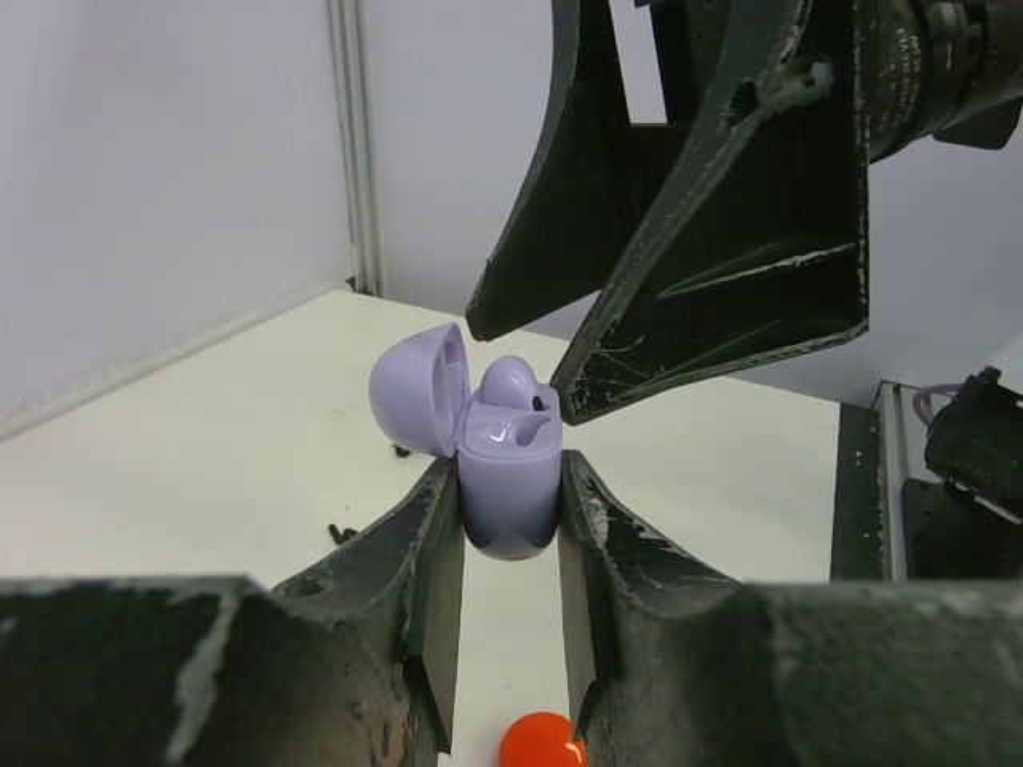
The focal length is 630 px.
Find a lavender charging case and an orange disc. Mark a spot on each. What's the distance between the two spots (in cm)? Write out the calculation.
Lavender charging case: pixel (502, 432), depth ≈ 12.3 cm
Orange disc: pixel (537, 742), depth ≈ 32.2 cm
Offset across the image ≈ 17.8 cm
Depth offset = 32.2 - 12.3 = 19.9 cm
Total distance = √(offset across the image² + depth offset²) = √(17.8² + 19.9²) = 26.7 cm
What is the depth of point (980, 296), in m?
0.647
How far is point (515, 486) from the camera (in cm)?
11.4
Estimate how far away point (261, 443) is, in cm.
58.0
